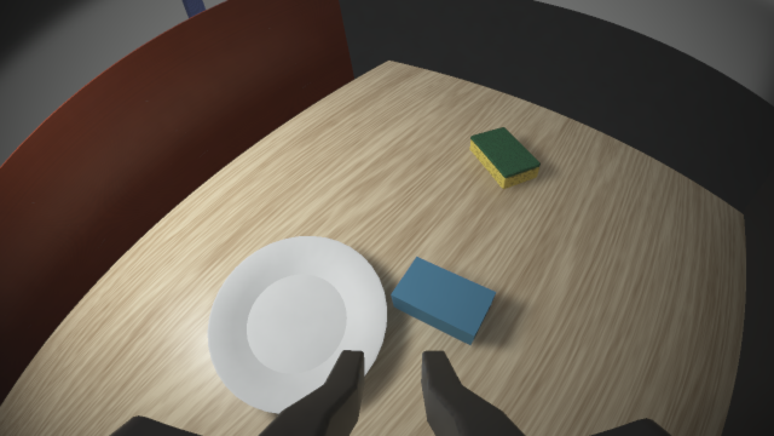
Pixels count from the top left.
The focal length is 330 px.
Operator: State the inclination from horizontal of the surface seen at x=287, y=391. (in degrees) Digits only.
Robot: 21
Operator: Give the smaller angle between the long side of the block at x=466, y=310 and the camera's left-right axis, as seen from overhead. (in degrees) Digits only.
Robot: 33
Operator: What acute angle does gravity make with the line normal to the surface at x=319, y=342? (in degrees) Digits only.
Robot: 0
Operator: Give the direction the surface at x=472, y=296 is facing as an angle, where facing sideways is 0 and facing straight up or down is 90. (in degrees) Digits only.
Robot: 90
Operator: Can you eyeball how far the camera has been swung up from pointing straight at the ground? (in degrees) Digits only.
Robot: 40
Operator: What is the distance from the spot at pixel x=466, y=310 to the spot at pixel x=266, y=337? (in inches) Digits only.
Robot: 9
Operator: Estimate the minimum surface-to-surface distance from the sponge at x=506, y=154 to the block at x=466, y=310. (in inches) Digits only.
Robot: 7
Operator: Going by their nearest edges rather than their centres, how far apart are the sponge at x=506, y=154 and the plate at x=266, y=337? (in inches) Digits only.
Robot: 8
